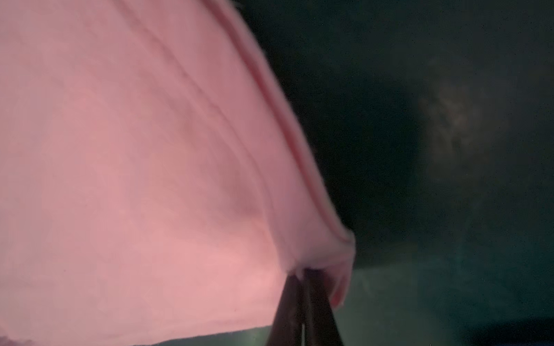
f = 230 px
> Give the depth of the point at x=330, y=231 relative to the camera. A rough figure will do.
It's roughly 0.08 m from the lens.
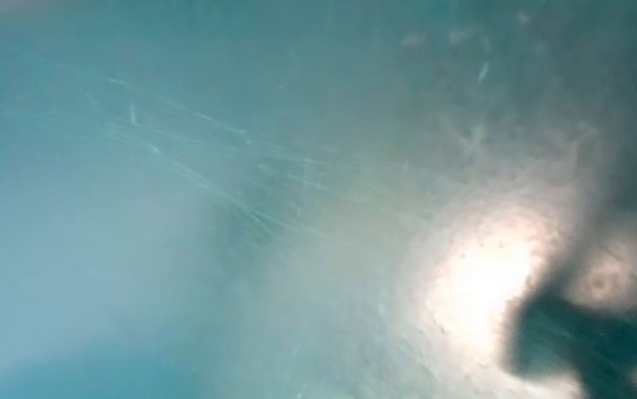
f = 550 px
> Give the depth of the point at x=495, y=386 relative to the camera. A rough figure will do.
It's roughly 0.10 m from the lens.
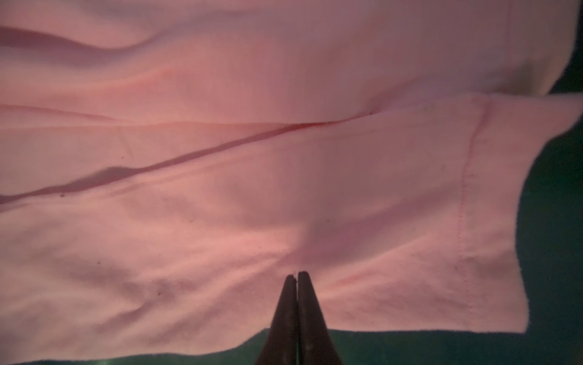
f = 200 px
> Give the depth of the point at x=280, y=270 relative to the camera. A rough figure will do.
It's roughly 0.12 m from the lens.
